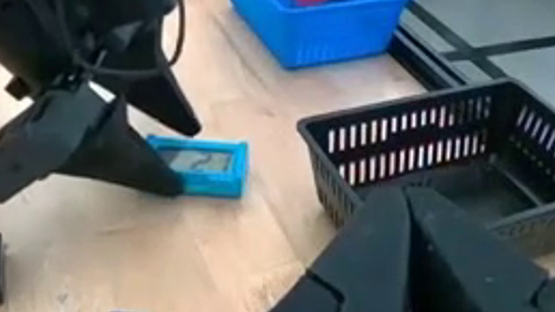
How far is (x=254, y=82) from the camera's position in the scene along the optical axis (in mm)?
513

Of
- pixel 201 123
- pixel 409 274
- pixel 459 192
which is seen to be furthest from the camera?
pixel 201 123

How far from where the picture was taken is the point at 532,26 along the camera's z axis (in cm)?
245.7

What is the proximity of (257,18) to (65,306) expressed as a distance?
28.9 cm

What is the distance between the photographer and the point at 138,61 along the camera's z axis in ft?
1.306

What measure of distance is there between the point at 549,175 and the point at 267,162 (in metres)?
0.170

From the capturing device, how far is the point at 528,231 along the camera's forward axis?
1.131ft

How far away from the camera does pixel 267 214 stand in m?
0.400

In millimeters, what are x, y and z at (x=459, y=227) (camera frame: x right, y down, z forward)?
(23, 9, 89)

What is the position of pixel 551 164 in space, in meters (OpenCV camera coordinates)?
(0.162, 0.005, 0.402)

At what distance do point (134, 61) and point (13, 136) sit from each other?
103mm

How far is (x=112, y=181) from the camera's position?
0.388 meters

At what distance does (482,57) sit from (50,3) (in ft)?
6.878

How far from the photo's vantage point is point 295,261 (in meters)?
0.372

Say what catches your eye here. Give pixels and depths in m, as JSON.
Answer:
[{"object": "black tray", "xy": [472, 153], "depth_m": 0.437}, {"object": "blue rectangle", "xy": [198, 164], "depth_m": 0.412}]

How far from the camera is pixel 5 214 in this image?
393 mm

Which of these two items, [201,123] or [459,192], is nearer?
[459,192]

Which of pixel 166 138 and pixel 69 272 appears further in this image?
pixel 166 138
